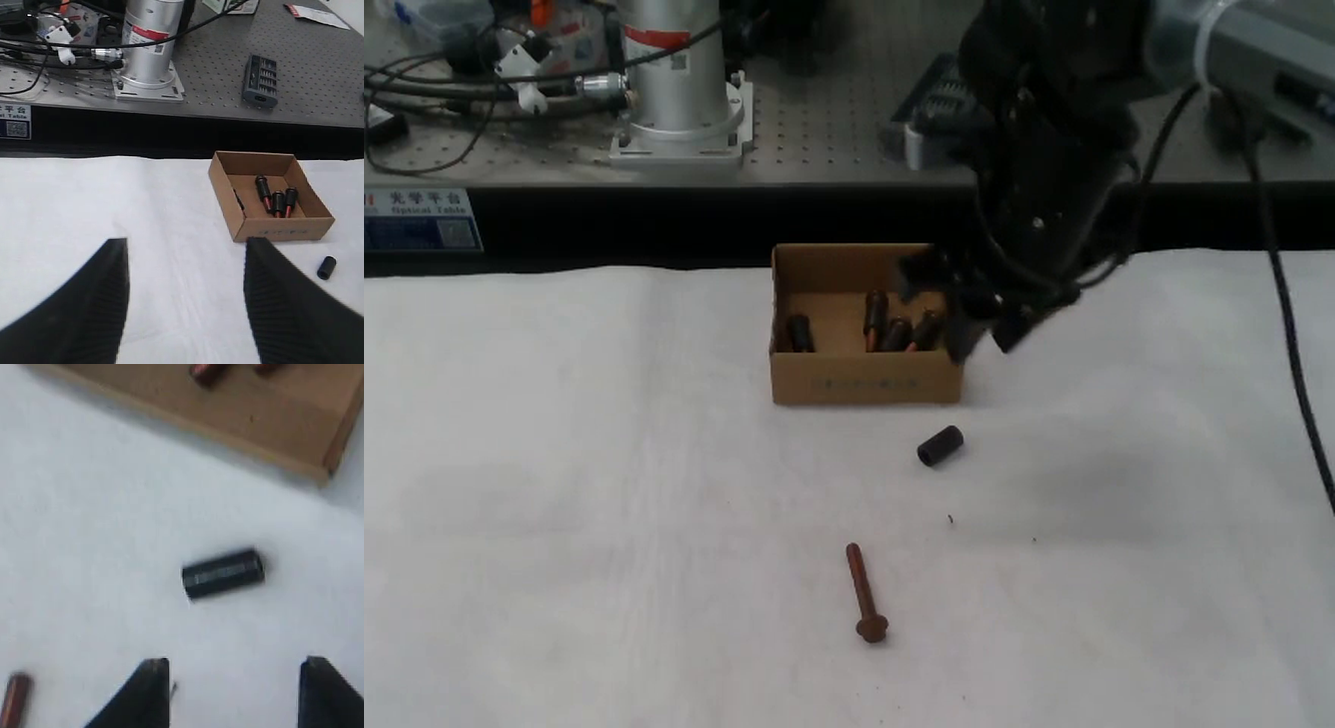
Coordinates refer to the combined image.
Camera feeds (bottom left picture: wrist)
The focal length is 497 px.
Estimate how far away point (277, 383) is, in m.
0.220
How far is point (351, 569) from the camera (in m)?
0.224
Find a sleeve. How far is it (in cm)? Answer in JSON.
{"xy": [224, 573], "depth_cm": 22.4}
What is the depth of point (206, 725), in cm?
23.8
